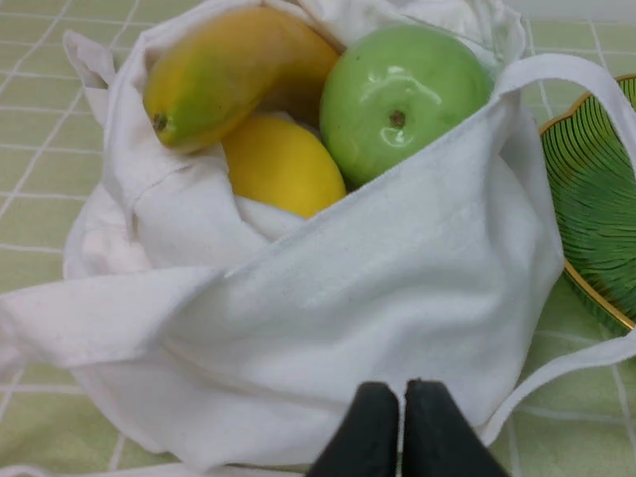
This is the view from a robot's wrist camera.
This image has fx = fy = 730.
the spot at pixel <599, 50> rearward offset from the spot at pixel <427, 225> (cm) = 28.2
Euclidean the spot at pixel <599, 50>–the spot at pixel <223, 270> (cm) = 39.0
closer: the spot at pixel <355, 447> or the spot at pixel <326, 186> = spot at pixel <355, 447>
the spot at pixel <22, 458> z-depth (cm) = 26.6
depth of the spot at pixel <444, 322> (cm) = 22.6
camera range to the spot at pixel <223, 270> (cm) = 20.9
